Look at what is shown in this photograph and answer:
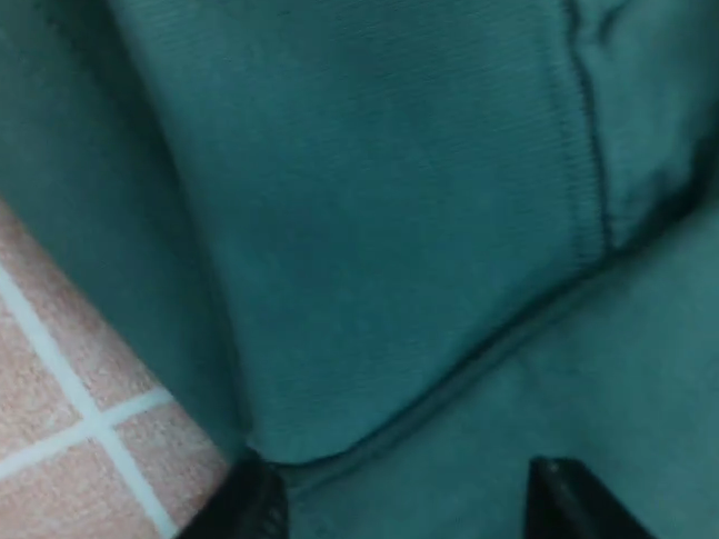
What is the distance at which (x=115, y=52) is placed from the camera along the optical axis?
0.13 metres

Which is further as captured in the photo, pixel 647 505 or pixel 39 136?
pixel 647 505

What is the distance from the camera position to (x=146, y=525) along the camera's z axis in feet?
0.51

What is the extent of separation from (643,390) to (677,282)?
0.02m

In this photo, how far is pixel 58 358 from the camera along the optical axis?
14.5cm

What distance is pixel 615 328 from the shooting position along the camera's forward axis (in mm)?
144

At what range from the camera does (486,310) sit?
0.14 meters

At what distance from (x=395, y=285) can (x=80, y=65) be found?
0.166 feet

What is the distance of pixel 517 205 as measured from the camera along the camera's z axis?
5.43 inches

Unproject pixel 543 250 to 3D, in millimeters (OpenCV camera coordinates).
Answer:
(26, -3, 141)

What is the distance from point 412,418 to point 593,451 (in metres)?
0.03

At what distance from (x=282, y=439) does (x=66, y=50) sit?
2.37 inches

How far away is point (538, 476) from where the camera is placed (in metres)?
0.11

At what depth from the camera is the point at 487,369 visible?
0.15 metres

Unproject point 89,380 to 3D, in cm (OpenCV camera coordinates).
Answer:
(-3.9, 1.6, 14.6)

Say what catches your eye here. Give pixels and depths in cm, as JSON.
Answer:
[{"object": "ribbed cuff", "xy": [361, 168], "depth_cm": 13.5}]

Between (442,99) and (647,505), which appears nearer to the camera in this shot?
(442,99)
